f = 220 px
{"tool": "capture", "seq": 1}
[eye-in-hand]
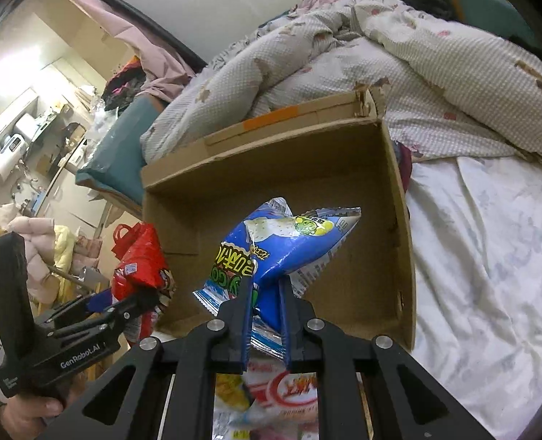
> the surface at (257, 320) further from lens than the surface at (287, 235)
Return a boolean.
false
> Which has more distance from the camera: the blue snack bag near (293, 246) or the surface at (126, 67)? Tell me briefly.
I'd go with the surface at (126, 67).
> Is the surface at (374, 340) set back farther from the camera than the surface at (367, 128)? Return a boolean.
false
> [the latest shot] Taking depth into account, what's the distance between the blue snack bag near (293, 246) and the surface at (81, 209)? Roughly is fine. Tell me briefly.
Close to 2.79 m.
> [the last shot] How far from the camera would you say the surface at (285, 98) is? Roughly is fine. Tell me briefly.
0.41 m from the camera.
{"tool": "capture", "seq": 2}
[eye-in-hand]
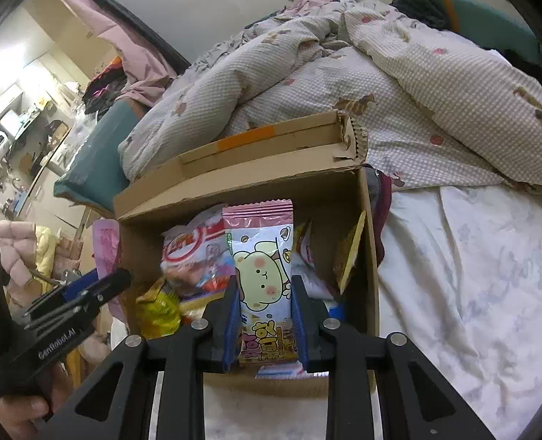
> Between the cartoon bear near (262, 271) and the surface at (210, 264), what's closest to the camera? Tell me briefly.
The cartoon bear near (262, 271).
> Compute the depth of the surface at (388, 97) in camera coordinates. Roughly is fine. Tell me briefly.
Estimated at 0.30 m.
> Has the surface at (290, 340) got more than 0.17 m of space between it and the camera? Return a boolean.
false
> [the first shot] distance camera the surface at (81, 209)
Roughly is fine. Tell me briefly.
Looks like 1.87 m.
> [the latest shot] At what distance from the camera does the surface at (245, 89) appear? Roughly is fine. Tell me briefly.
Roughly 0.38 m from the viewpoint.
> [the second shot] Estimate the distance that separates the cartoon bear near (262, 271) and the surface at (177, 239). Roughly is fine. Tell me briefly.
It comes to 0.15 m.
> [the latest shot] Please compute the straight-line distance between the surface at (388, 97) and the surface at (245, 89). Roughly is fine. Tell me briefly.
Around 0.27 m.
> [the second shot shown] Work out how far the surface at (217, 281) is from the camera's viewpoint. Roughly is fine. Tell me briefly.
0.22 m from the camera.
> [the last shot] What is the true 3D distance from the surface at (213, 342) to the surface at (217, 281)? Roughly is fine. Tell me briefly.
Roughly 0.15 m.
